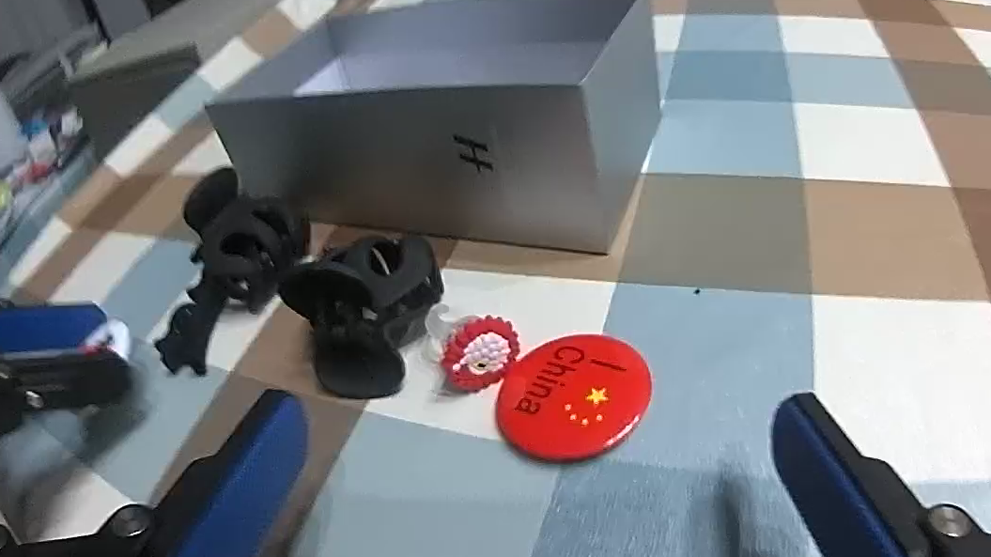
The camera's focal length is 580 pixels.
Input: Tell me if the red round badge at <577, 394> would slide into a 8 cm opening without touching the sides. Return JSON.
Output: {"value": true}
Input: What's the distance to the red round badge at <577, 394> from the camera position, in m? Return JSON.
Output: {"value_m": 0.148}
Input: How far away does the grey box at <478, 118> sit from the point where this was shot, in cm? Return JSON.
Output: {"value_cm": 17.9}
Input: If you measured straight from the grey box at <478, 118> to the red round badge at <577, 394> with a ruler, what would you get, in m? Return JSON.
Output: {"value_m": 0.089}
